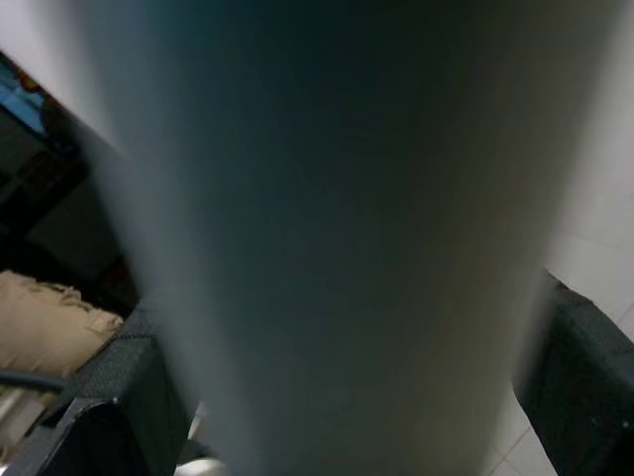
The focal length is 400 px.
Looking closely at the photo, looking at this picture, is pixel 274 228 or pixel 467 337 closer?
pixel 274 228

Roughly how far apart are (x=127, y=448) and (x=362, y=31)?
0.071 metres

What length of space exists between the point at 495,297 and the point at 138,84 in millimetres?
60

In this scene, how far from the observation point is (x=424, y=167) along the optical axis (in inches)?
1.57

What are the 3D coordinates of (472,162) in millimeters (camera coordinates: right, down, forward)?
(15, -7, 41)

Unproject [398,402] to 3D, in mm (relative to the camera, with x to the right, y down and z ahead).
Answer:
(12, 26, 62)

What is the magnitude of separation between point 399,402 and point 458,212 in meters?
0.034

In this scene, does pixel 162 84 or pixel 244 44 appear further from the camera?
pixel 162 84

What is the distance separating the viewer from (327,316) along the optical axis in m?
0.046

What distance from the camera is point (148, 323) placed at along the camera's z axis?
6.9 cm

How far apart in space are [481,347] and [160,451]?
0.060 m

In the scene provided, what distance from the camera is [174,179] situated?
0.198 ft

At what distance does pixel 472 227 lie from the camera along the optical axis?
0.044 m

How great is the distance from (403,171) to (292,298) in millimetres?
17

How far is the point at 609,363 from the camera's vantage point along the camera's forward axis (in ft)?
0.202

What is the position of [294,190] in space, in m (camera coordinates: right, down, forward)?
(-0.002, -0.004, 0.035)

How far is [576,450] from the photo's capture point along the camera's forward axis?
68 millimetres

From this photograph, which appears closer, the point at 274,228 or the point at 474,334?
the point at 274,228

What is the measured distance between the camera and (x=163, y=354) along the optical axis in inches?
2.65

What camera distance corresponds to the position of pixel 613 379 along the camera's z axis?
0.061 metres
